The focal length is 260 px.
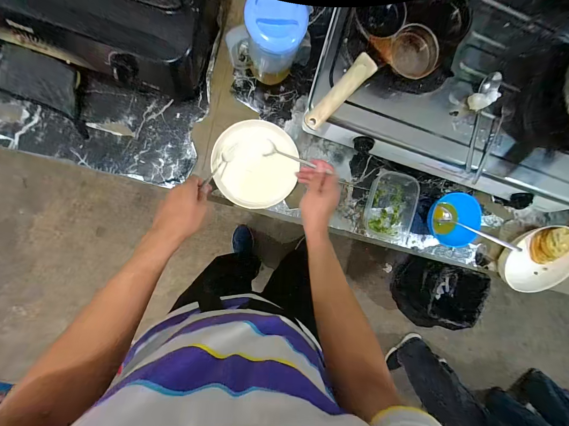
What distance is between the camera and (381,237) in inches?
25.56

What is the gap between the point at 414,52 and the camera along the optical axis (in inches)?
18.39

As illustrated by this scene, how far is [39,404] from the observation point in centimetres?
26.9

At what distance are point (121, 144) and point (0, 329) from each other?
4.960 feet

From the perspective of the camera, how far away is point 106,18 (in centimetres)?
46.9

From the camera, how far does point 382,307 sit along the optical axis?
1578 millimetres

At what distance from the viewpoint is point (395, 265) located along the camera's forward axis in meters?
1.506

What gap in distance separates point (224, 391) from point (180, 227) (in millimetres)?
245

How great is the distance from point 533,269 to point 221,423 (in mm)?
887

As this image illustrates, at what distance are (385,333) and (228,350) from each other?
5.247 feet

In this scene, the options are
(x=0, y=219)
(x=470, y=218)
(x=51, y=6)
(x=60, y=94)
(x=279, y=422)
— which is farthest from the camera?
(x=0, y=219)

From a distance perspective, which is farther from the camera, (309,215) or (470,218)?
(470,218)

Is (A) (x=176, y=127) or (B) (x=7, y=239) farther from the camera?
(B) (x=7, y=239)

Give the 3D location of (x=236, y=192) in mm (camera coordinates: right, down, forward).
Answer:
(-111, -47, 596)

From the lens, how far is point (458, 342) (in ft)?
5.365

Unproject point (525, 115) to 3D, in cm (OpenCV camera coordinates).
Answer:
(47.4, -19.2, 50.7)

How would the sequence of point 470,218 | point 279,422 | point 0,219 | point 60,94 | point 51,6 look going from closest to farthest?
point 279,422, point 51,6, point 60,94, point 470,218, point 0,219

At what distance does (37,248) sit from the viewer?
1310mm

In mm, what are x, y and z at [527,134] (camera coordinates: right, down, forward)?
(486, -158, 516)

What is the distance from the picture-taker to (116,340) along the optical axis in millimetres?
332

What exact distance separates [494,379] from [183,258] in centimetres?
207.3

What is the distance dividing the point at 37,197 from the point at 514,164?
1.858 m

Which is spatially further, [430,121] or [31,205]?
[31,205]
